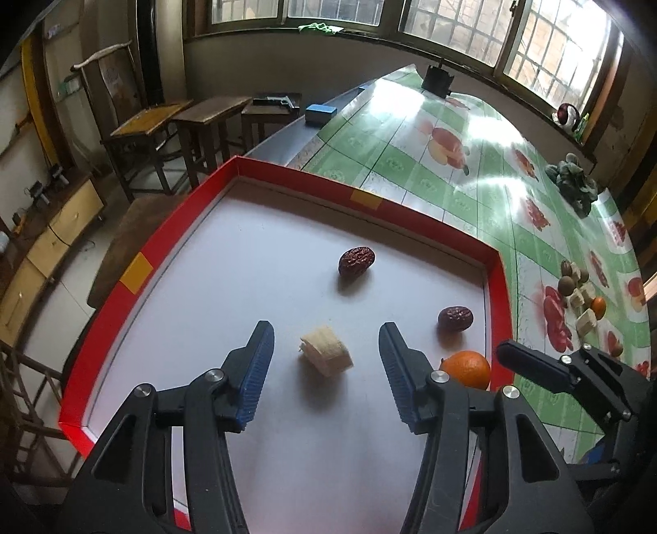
Range to the spot at column 204, row 109? Answer in a sentence.
Answer:
Seen from the camera, the spot at column 204, row 109 lies at a depth of 98.3 cm.
What depth would a depth sensor at the camera report for the spot at column 291, row 183? Answer in a sentence.
Answer:
The depth of the spot at column 291, row 183 is 21.6 cm.
Which has the larger depth value, the spot at column 135, row 335 or the spot at column 201, row 69? Answer in a sentence.
Answer:
Comparing the spot at column 201, row 69 and the spot at column 135, row 335, the more distant object is the spot at column 201, row 69.
what is the distance from camera to the spot at column 173, row 126 minus the distance to the spot at column 171, row 277
Answer in a sentence.
Answer:
Relative to the spot at column 171, row 277, the spot at column 173, row 126 is further back by 86.4 cm.
How far away does the spot at column 109, row 236 sit from the point where this was shot? Answer in a sentence.
Answer:
The camera sees the spot at column 109, row 236 at a depth of 103.4 cm.
what is distance between the spot at column 201, row 69 and the spot at column 109, row 236
Answer in a sentence.
Answer:
Going straight from the spot at column 201, row 69 to the spot at column 109, row 236 covers 124.5 cm.
